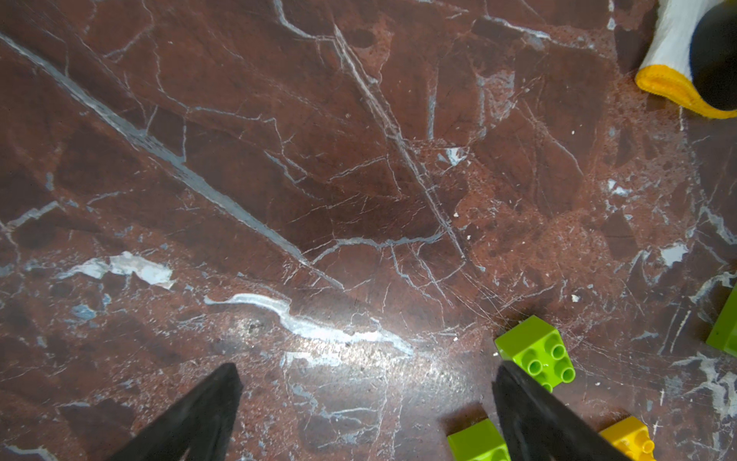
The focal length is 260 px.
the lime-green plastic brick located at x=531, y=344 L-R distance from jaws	right: 96 mm
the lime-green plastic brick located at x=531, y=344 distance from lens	153 mm
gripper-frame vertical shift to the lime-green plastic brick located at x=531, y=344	down: 37 mm
